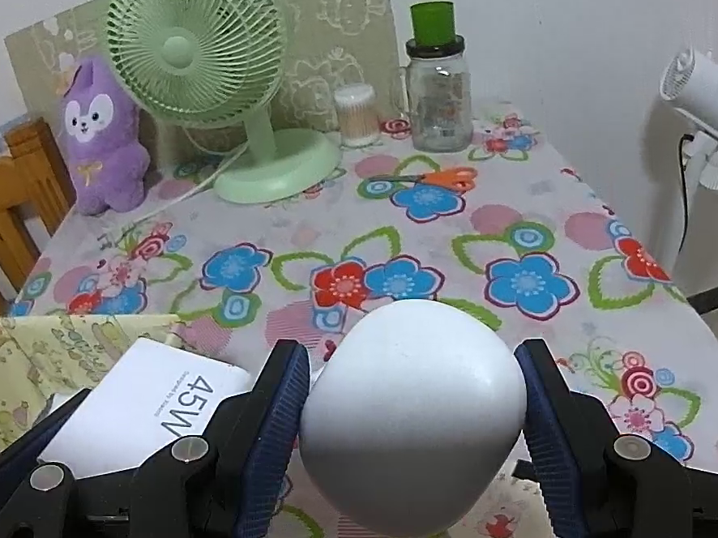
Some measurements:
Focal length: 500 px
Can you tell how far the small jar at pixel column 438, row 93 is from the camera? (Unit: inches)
23.3 inches
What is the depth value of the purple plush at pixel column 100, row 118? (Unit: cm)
56.7 centimeters
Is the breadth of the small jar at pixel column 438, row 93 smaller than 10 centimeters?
yes
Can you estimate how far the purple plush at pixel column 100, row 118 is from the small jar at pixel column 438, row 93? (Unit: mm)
451 millimeters
